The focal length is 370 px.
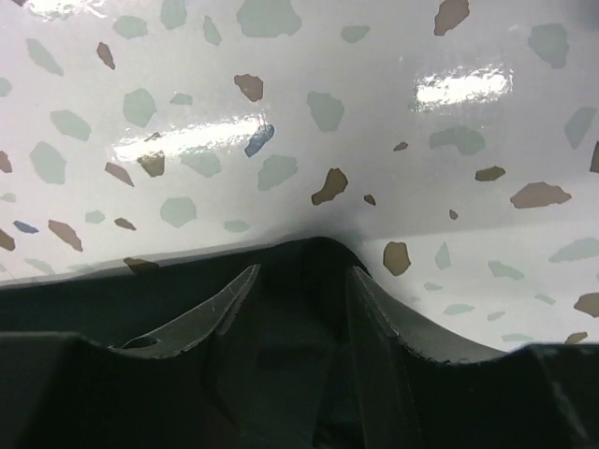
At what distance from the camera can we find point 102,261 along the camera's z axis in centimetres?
19.2

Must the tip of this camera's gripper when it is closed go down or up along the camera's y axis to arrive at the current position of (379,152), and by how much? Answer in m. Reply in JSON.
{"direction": "up", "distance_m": 0.047}

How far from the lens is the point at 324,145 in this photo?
13.8cm

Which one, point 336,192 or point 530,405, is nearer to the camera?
point 530,405

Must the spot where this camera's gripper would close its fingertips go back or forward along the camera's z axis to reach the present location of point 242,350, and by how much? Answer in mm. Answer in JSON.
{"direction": "back", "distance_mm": 46}

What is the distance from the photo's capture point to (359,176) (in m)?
0.145

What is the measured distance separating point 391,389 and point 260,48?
10.8cm

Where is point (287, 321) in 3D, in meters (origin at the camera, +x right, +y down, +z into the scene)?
(-0.010, 0.047, 0.188)

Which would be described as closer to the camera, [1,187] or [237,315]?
[237,315]

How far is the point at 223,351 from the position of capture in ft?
0.263

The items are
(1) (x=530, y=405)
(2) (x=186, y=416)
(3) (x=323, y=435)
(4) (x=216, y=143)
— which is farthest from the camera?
(3) (x=323, y=435)

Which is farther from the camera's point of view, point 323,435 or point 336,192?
point 323,435

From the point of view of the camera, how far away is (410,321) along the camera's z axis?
9.0 cm

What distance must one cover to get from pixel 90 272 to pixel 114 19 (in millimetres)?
133

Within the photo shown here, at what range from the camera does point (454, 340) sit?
0.078m

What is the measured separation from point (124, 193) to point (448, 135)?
137 millimetres

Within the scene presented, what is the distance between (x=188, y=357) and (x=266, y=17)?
103 mm

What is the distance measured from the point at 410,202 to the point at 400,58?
55mm

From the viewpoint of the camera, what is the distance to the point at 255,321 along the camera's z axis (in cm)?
12.6

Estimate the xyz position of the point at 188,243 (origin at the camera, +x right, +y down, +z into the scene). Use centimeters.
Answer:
(-5.7, 0.6, 17.7)

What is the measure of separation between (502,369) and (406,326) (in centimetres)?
4.9

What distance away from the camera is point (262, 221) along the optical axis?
163 millimetres

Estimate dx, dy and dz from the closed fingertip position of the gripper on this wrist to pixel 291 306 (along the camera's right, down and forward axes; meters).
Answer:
(-0.006, 0.020, 0.033)

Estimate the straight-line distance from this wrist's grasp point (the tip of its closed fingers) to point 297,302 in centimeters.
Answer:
3.6

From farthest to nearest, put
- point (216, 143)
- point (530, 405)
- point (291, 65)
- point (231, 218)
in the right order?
point (231, 218)
point (216, 143)
point (291, 65)
point (530, 405)

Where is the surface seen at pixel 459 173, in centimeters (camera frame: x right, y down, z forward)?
(5.8, -2.2, 13.9)

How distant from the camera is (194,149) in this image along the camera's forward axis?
0.478ft
